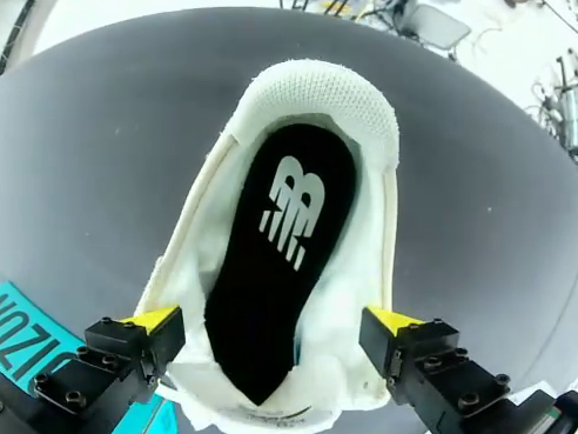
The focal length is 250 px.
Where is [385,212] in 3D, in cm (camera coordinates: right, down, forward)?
(4.1, -0.2, 9.9)

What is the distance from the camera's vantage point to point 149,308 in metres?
0.090

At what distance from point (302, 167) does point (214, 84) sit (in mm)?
101

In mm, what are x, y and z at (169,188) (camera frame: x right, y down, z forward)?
(-92, -22, 175)

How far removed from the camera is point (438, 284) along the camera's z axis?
0.182m

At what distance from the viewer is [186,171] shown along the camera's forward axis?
172 millimetres

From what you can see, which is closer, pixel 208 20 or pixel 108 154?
pixel 208 20

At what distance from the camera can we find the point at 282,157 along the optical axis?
0.415 feet

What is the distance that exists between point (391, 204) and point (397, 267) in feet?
0.339

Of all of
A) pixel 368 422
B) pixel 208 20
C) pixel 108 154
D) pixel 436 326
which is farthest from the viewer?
pixel 368 422

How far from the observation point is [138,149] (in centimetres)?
17.0

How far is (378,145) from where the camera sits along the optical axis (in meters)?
0.083

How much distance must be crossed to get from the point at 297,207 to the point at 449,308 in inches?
7.13

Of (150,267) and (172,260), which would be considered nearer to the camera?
(172,260)

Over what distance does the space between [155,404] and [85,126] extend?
1.007ft

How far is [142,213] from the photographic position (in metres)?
0.180

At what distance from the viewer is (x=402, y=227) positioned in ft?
0.573

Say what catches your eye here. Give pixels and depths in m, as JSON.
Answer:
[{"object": "flat black insole", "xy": [274, 272], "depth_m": 0.141}]
